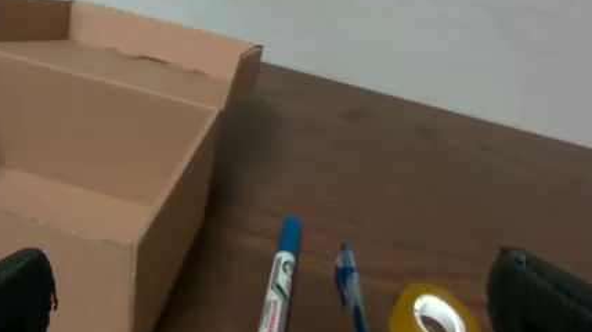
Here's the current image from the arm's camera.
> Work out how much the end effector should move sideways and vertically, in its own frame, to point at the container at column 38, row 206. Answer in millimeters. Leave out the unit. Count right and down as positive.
-168, 121
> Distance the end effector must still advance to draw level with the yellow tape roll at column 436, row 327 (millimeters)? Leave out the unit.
139
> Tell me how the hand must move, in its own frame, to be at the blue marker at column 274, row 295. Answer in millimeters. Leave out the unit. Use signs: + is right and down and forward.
4, 147, 141
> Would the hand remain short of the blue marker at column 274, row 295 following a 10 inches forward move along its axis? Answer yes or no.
No.
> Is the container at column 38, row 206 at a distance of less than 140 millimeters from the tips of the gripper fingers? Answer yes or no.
No.
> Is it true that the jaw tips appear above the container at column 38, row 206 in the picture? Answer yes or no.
No.
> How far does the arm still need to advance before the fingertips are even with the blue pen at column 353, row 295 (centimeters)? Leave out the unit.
15.8
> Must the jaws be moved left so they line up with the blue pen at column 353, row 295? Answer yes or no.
No.
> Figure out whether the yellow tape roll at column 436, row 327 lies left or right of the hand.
right
